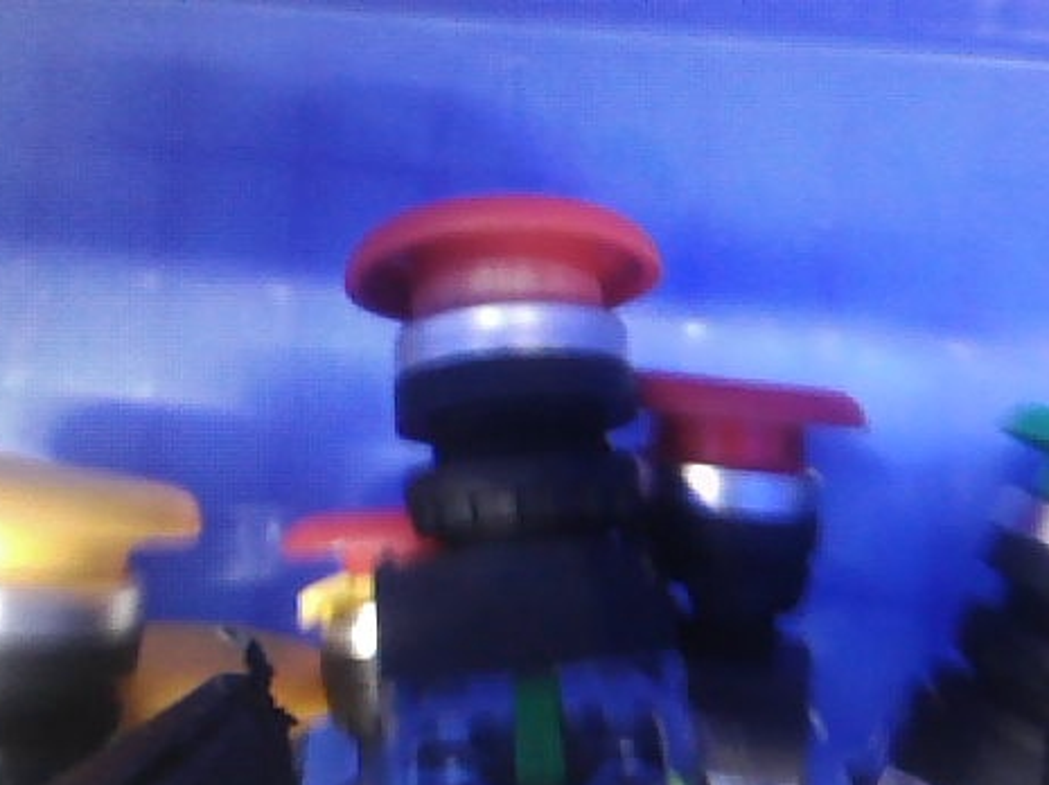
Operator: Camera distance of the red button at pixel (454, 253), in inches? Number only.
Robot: 4.9
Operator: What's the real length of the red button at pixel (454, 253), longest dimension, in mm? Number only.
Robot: 36
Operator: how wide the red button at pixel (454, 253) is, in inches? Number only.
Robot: 0.4
